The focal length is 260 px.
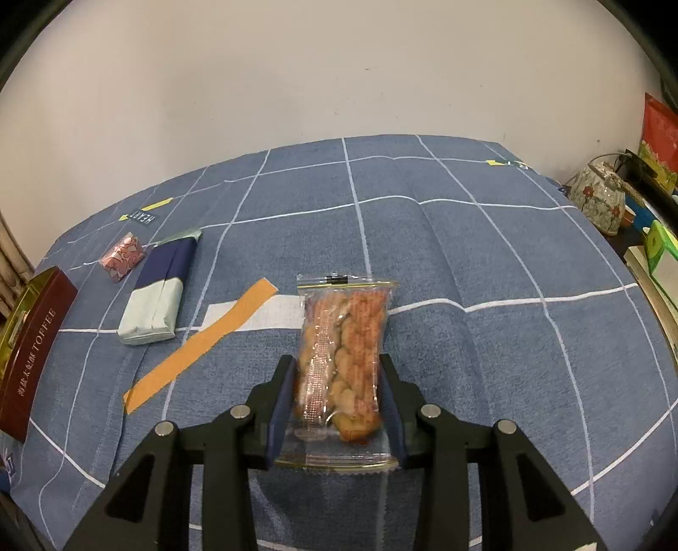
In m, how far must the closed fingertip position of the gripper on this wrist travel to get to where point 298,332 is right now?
0.031

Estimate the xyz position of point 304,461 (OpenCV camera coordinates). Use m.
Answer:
(-0.013, 0.071, 0.094)

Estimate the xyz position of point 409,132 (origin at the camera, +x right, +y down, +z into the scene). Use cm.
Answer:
(12.9, -27.7, 37.3)

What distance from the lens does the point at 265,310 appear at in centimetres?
15.9

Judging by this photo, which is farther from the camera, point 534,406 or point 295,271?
point 295,271

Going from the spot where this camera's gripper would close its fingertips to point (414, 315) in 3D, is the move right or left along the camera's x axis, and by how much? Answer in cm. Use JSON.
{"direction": "right", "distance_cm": 4.4}

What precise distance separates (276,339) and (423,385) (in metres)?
0.083

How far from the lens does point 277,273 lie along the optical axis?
0.182m

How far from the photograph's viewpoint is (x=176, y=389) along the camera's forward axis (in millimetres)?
128

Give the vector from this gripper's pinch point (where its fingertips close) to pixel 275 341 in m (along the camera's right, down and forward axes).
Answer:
(-0.035, -0.009, 0.015)

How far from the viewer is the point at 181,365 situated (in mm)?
139

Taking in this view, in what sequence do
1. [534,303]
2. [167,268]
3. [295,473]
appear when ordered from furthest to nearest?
[167,268], [534,303], [295,473]

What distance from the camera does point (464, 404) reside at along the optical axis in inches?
4.13

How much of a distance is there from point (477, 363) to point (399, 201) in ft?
0.544

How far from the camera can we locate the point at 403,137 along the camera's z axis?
0.367 metres

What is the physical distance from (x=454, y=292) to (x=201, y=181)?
15.92 inches

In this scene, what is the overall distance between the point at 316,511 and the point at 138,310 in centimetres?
17.3

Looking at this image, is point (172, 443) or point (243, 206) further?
point (243, 206)

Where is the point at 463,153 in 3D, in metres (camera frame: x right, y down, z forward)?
(0.193, -0.208, 0.313)

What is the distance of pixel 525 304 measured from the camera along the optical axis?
137mm

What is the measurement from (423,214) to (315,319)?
14.7 cm

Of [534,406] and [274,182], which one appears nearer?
[534,406]

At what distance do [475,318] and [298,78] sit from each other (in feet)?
1.364

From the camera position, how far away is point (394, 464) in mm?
91

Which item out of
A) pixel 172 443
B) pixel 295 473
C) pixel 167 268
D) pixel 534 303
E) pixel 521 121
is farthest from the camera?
pixel 521 121

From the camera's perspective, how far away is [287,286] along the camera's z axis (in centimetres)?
17.2

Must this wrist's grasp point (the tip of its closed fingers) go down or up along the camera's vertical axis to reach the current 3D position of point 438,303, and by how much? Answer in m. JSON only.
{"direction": "up", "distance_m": 0.030}
